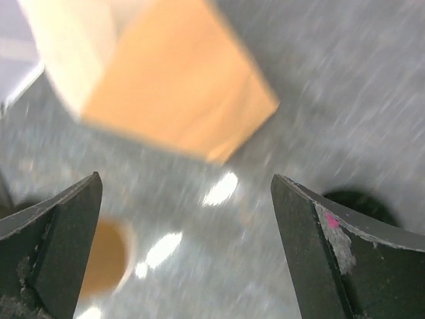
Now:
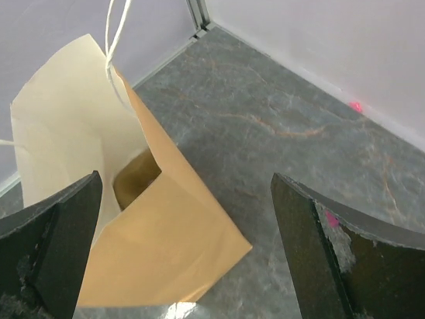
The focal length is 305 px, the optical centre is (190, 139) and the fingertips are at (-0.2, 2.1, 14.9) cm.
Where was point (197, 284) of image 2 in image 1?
[224, 140]
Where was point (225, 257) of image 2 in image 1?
[251, 112]
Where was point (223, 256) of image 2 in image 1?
[249, 109]
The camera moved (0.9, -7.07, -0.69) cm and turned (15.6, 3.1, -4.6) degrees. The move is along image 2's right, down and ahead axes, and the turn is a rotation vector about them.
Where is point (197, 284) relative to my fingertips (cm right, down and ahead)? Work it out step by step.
Match in image 1: (224, 140)
Lens distortion: small
Corrected for the turn = (224, 140) rotated by (-15.6, -3.1, 4.6) degrees = (205, 227)
Parallax in y = 227 - 284 = -57 px
Pixels from centre = 227 - 139 = 88 px
Depth = (focal length * move down - pixels from centre * move ahead) / parallax = (305 * (-7.07) - 88 * (-0.69)) / (-57) = (-2156.35 - (-60.72)) / (-57) = -2095.63 / (-57) = 36.8 cm
Right of the camera = (x - centre x) * depth / focal length = (197 - 190) * 36.8 / 305 = 0.8 cm
Down from the camera = (y - centre y) * depth / focal length = (284 - 139) * 36.8 / 305 = 17.5 cm
Offset = (right, down, depth) - fingertips = (0.8, 17.5, 36.8) - (-0.2, 2.1, 14.9) = (1.0, 15.4, 21.9) cm
Would closing now pinch that exact spot? no
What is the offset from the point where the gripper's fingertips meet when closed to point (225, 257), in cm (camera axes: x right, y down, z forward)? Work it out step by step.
Match in image 1: (251, 112)
Lens distortion: small
Corrected for the turn = (251, 112) rotated by (-15.6, -3.1, 4.6) degrees = (233, 200)
Parallax in y = 200 - 257 = -57 px
Pixels from centre = 200 - 139 = 61 px
Depth = (focal length * move down - pixels from centre * move ahead) / parallax = (305 * (-7.07) - 61 * (-0.69)) / (-57) = (-2156.35 - (-42.09)) / (-57) = -2114.26 / (-57) = 37.1 cm
Right of the camera = (x - centre x) * depth / focal length = (225 - 190) * 37.1 / 305 = 4.3 cm
Down from the camera = (y - centre y) * depth / focal length = (257 - 139) * 37.1 / 305 = 14.4 cm
Offset = (right, down, depth) - fingertips = (4.3, 14.4, 37.1) - (-0.2, 2.1, 14.9) = (4.5, 12.3, 22.2) cm
Would closing now pinch that exact spot? no
